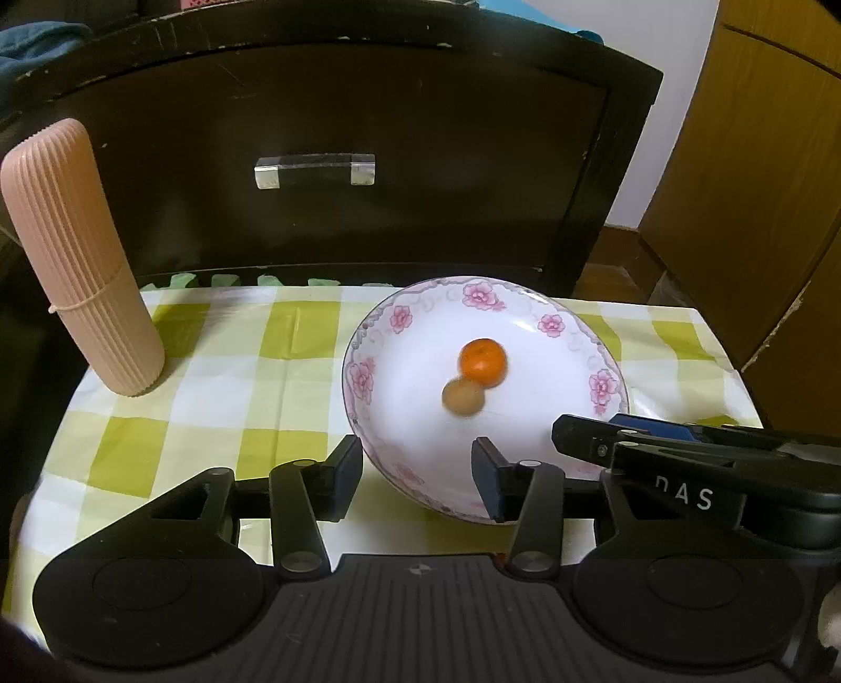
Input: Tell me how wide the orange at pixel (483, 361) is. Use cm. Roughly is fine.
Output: 3 centimetres
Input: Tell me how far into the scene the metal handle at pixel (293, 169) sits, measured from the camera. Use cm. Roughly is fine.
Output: 25 centimetres
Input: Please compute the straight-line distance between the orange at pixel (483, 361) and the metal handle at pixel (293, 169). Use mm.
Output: 189 millimetres
